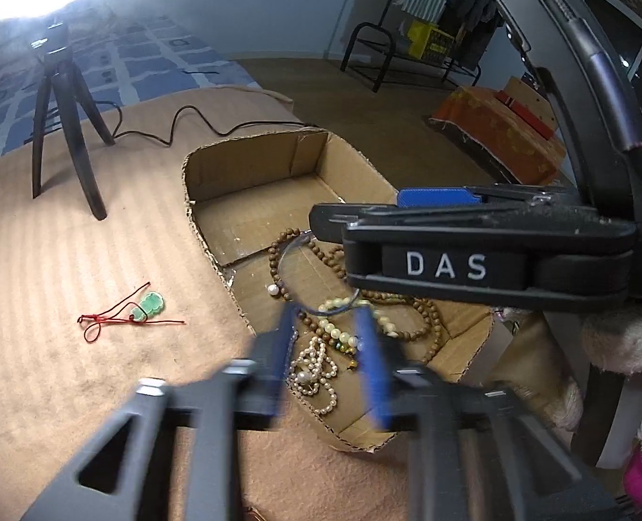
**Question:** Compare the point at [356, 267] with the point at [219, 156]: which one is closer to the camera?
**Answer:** point at [356, 267]

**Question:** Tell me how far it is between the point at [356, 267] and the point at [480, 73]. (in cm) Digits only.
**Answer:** 310.4

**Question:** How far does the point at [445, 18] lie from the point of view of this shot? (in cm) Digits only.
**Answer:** 148.6

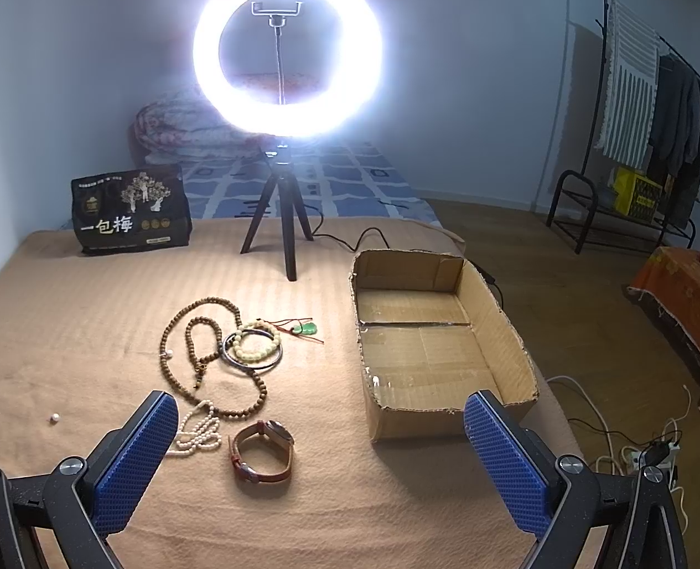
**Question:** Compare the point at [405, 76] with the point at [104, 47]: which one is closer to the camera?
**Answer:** point at [104, 47]

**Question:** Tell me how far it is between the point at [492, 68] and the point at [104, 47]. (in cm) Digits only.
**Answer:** 180.2

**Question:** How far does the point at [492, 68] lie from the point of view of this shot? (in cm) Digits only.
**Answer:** 147.2

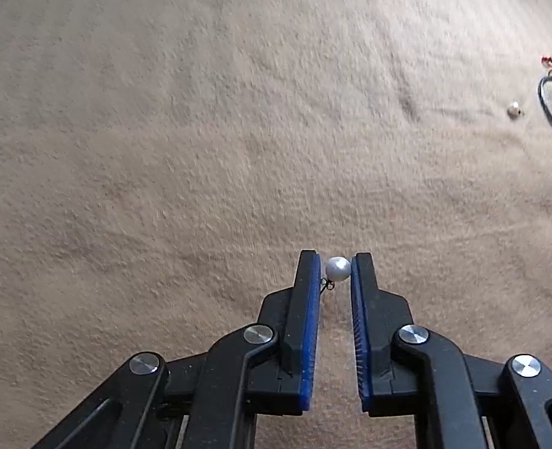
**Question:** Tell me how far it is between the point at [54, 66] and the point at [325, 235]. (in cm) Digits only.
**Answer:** 17.8

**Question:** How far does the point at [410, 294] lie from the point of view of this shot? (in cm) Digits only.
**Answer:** 16.9

